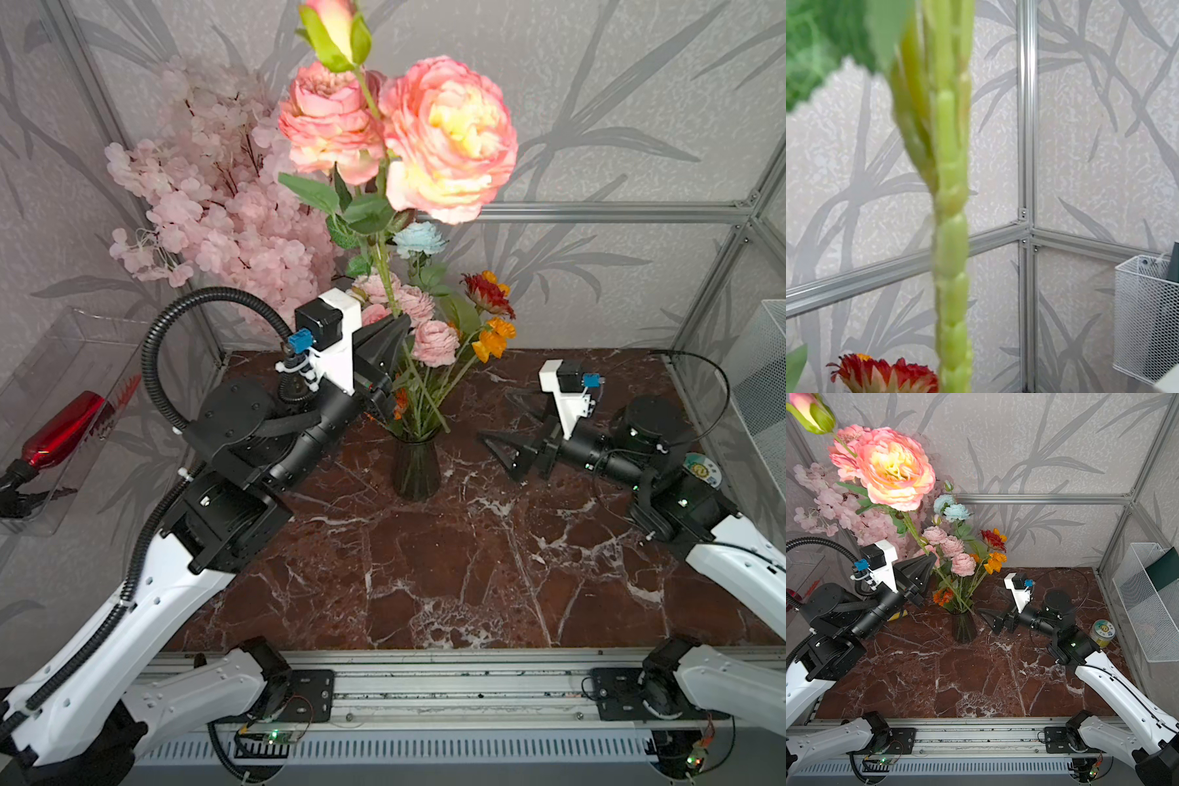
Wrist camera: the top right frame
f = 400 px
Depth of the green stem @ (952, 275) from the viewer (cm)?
Somewhere near 7.0 centimeters.
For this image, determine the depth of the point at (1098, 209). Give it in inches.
The point at (1098, 209) sits about 33.6 inches away.
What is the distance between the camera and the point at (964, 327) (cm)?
The depth is 7.5 centimeters.
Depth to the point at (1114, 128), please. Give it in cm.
Maybe 80.6 centimeters.
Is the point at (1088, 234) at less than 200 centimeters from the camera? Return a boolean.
true
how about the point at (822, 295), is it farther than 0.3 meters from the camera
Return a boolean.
true
